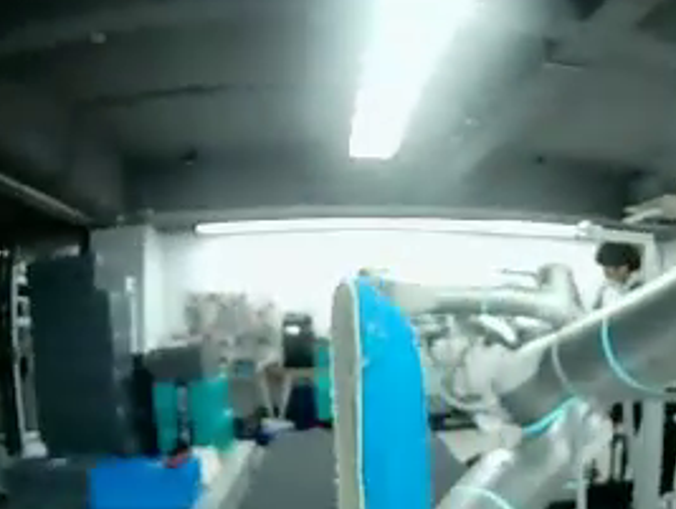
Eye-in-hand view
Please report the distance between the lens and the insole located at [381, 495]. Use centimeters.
Roughly 8.5 centimeters.
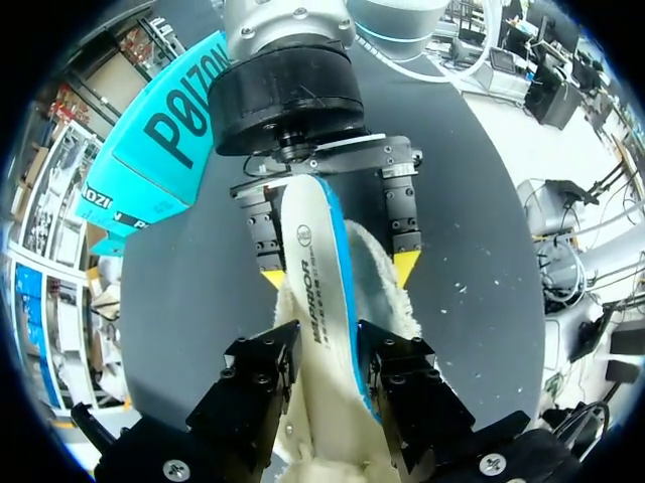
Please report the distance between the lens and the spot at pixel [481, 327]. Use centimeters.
Roughly 14.1 centimeters.
